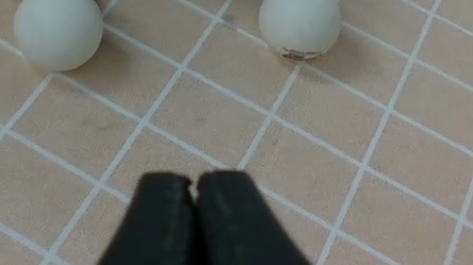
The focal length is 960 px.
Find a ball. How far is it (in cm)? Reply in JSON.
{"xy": [300, 14], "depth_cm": 45.6}
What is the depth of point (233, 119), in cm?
44.7
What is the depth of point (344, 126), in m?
0.458
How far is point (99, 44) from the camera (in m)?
0.462
